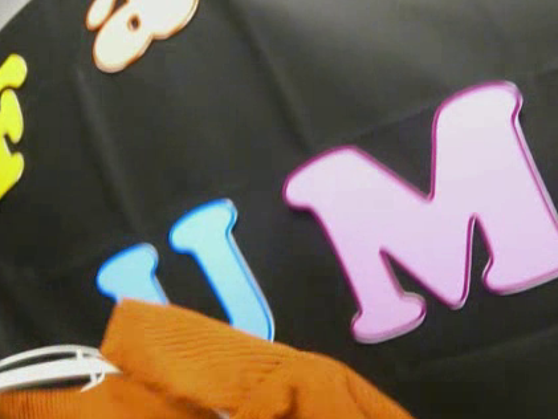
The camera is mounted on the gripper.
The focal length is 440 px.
So how far away from us is point (475,418) in this picture?
(A) 52.8 centimeters
(B) 97.4 centimeters
A
Please verify whether the lens is less than 40 centimeters from point (12,149).
(A) No
(B) Yes
A
Estimate how far from the lens point (387,326) is.
(A) 92.2 centimeters
(B) 56.3 centimeters
(C) 150.9 centimeters
(D) 247.1 centimeters
B
Depth-wise, point (9,105) or point (277,45): which comes first?
(A) point (9,105)
(B) point (277,45)
B
point (387,383) further than 23 centimeters from cam
(A) Yes
(B) No
A
Point (122,272) — depth?
(A) 69.4 centimeters
(B) 39.0 centimeters
A
